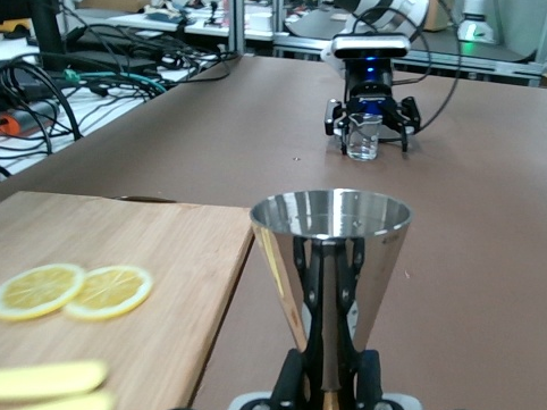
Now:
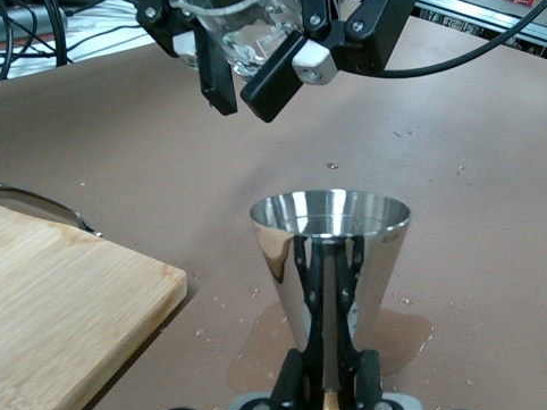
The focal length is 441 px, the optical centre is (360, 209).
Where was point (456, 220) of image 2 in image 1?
[383, 171]
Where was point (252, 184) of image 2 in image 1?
[257, 175]
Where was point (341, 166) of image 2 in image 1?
[303, 158]
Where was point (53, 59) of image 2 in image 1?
[71, 135]
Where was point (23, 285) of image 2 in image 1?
[184, 226]
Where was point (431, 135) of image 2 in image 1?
hidden
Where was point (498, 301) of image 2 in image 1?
[419, 199]
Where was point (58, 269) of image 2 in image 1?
[194, 218]
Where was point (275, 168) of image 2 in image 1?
[265, 166]
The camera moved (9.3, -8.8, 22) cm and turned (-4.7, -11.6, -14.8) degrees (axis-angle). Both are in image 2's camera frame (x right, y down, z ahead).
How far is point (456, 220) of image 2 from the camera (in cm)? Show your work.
Same point in image 1: (383, 171)
Lens distortion: small
Corrected for the turn = (383, 171) rotated by (4.7, 11.6, 14.8) degrees = (489, 152)
Shift in y = 152 - 220 = -68 px
Pixels from centre = 152 - 209 = -57 px
Depth = (focal length * move down - pixels from centre * move ahead) / shift = (441 * (-8.8) - (-57) * 22) / (-68) = (-3880.8 - (-1254)) / (-68) = -2626.8 / (-68) = 38.6 cm
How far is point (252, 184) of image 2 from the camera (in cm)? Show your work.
Same point in image 1: (257, 175)
Lens distortion: small
Corrected for the turn = (257, 175) rotated by (4.7, 11.6, 14.8) degrees = (363, 126)
Shift in x = 363 - 252 = 111 px
Pixels from centre = 363 - 360 = 3 px
Depth = (focal length * move right - pixels from centre * move ahead) / shift = (441 * 9.3 - 3 * 22) / 111 = (4101.3 - 66) / 111 = 4035.3 / 111 = 36.4 cm
